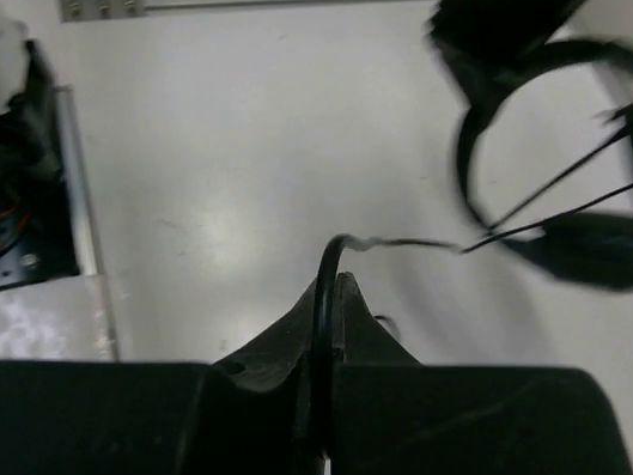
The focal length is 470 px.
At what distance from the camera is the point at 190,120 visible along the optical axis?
50.7 cm

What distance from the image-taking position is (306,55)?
57.0cm

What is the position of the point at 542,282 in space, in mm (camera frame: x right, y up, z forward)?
(254, -51, 510)

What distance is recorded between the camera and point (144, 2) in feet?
1.874

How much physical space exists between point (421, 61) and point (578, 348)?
398 mm

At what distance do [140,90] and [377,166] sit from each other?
0.268 metres

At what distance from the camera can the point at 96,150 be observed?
475mm

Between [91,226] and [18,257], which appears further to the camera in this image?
[91,226]

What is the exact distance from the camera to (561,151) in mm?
589

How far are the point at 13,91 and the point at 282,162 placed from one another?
9.86 inches

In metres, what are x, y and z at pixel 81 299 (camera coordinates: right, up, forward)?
(-0.199, -0.053, 0.416)

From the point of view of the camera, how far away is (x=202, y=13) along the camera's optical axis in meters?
0.564

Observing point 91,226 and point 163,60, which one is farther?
point 163,60

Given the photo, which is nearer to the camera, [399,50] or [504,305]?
[504,305]

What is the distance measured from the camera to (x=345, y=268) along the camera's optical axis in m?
0.475

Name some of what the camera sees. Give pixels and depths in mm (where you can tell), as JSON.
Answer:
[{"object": "headphones", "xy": [583, 255], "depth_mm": 278}, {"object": "cable", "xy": [320, 279]}]

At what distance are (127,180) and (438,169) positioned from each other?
336 mm

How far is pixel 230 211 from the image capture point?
476 millimetres
